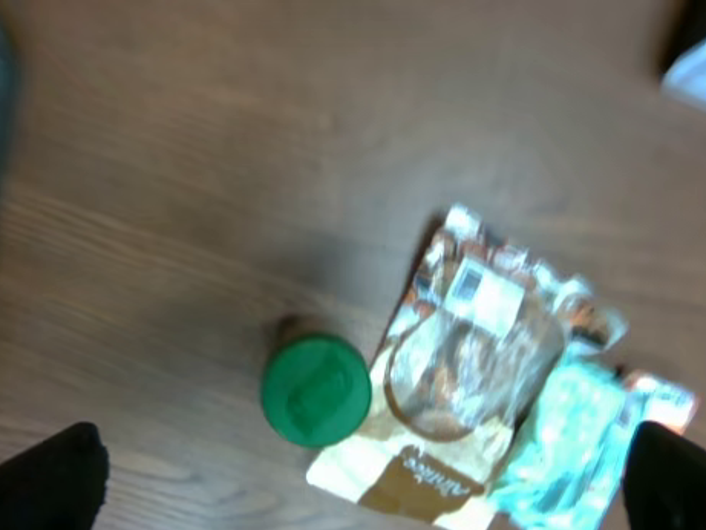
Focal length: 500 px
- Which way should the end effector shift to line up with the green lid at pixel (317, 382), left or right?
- The green lid at pixel (317, 382)? left.
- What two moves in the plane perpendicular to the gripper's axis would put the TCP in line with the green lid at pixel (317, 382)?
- You'd move 1.2 centimeters left and 11.1 centimeters down.
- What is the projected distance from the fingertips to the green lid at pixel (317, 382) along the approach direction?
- 16.4 centimeters forward.
